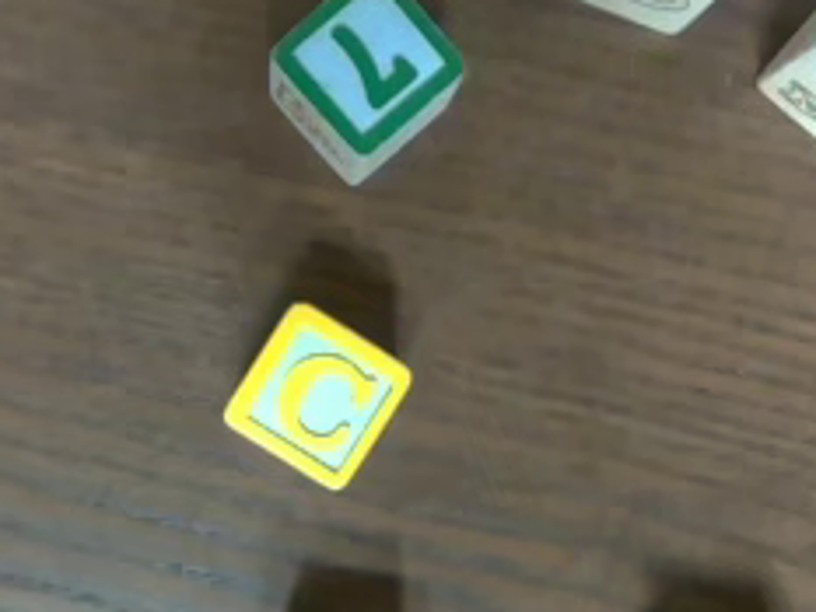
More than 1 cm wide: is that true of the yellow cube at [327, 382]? Yes
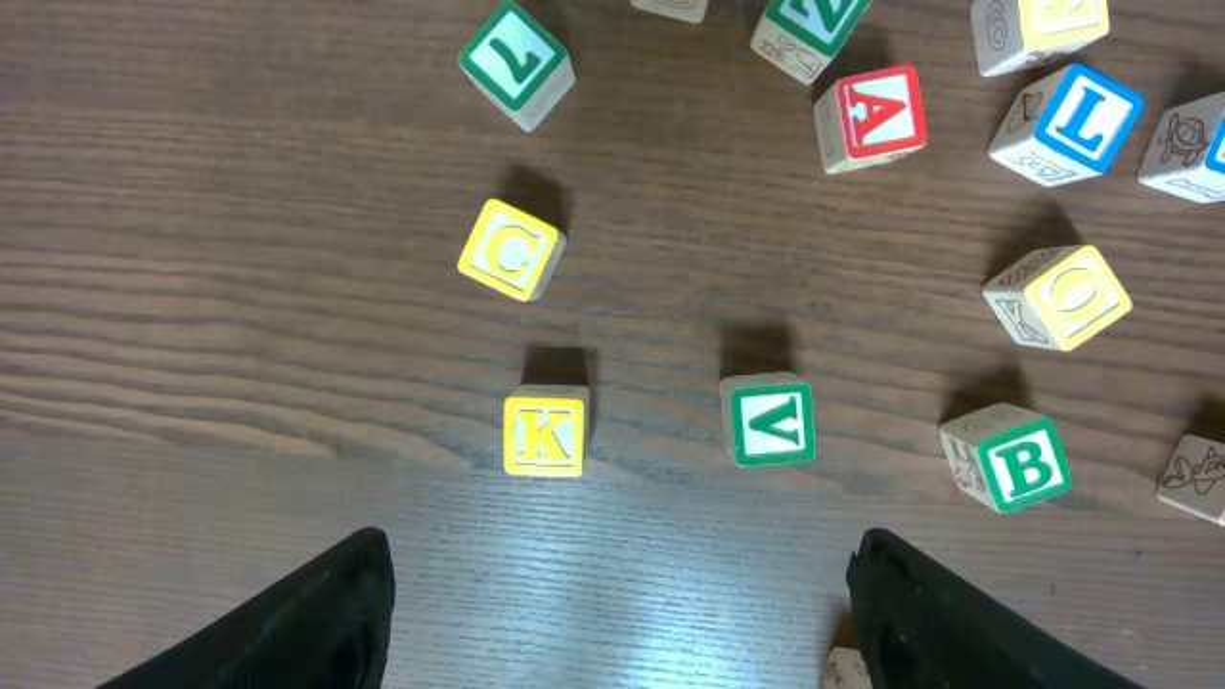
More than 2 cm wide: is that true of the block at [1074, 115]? Yes
